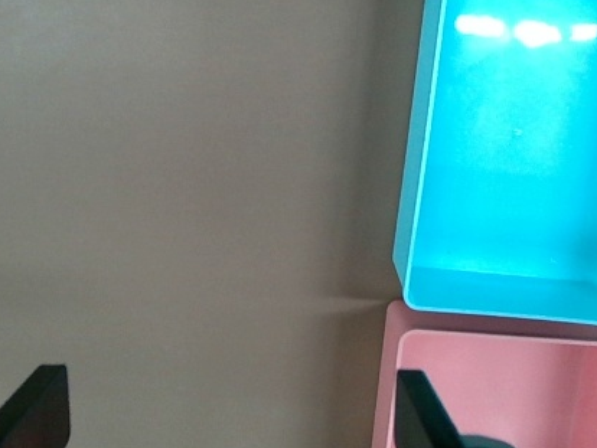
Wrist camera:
In camera coordinates, pixel <242, 334> has a depth of 61.0cm.
From the viewpoint of this photo, pixel <330, 18> is 54.2cm away.
Looking at pixel <199, 447> and pixel <178, 82>, the camera sits closer to pixel <178, 82>.
